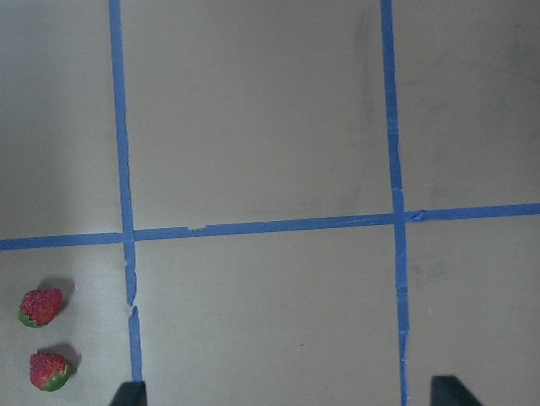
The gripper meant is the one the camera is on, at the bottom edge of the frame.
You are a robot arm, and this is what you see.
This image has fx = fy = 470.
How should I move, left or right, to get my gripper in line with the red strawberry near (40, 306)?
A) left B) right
A
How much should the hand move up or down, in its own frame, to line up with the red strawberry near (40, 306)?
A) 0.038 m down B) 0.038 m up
A
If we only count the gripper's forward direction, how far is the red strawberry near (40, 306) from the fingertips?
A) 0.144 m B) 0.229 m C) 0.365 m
B
